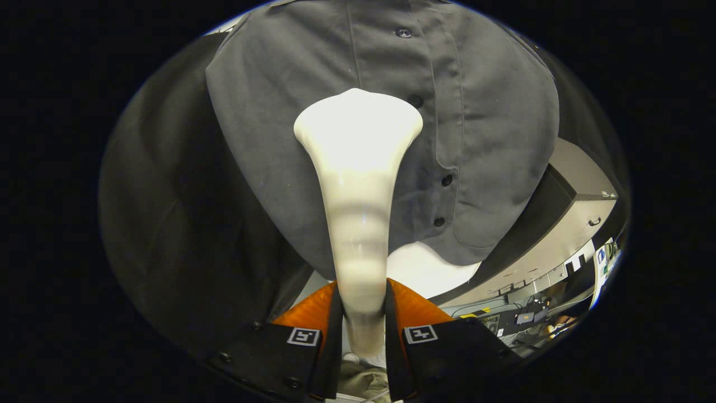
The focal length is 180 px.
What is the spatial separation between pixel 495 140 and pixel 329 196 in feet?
0.766

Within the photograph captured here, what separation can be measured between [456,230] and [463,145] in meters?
0.149

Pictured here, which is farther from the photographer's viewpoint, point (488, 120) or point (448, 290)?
point (448, 290)

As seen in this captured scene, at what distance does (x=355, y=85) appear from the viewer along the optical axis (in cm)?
14.9

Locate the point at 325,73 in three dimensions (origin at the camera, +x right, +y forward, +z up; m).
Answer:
(-0.040, 0.135, 0.160)

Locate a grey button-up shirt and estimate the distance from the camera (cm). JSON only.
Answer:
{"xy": [492, 129], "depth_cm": 17.1}

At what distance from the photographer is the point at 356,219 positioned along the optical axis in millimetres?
117

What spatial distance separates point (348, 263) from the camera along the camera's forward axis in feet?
0.370

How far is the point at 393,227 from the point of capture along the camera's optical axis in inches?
10.97

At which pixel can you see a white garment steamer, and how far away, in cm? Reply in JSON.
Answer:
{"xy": [358, 190], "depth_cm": 11.9}

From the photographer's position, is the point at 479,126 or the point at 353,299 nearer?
the point at 353,299

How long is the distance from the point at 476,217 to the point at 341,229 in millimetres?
227

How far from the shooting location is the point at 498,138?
0.582ft

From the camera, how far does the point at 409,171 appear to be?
0.736ft

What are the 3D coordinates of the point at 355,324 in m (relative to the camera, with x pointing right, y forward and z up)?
(-0.005, 0.100, -0.098)

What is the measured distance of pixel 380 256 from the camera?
0.386 feet

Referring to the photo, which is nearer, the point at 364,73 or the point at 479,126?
the point at 364,73

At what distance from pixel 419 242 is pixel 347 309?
204mm

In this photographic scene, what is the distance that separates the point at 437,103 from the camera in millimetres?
159
